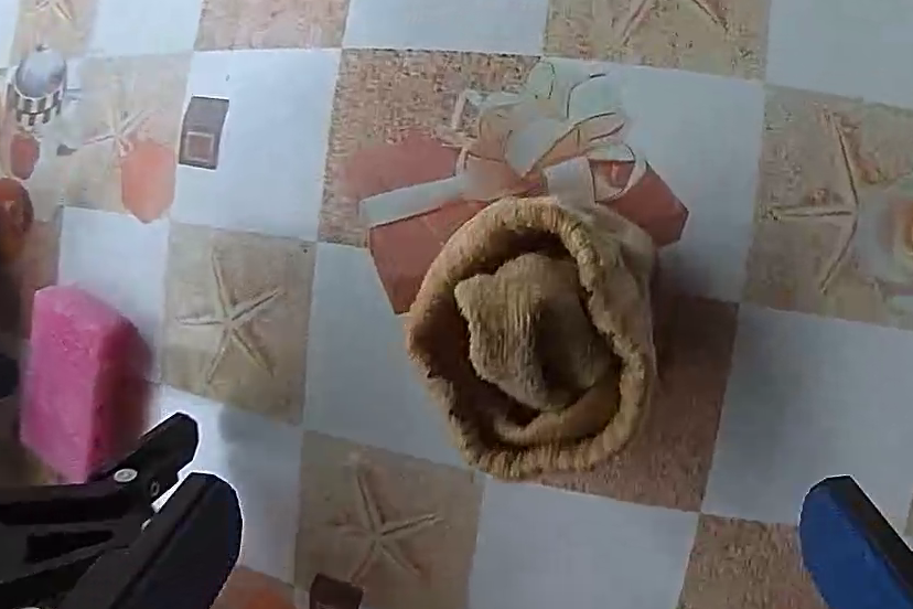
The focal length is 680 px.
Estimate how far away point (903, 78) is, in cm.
16.9
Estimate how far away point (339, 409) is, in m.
0.214
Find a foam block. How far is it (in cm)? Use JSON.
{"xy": [84, 388], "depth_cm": 21.9}
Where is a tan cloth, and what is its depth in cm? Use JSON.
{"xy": [532, 309], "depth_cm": 11.8}
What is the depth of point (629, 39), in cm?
18.7
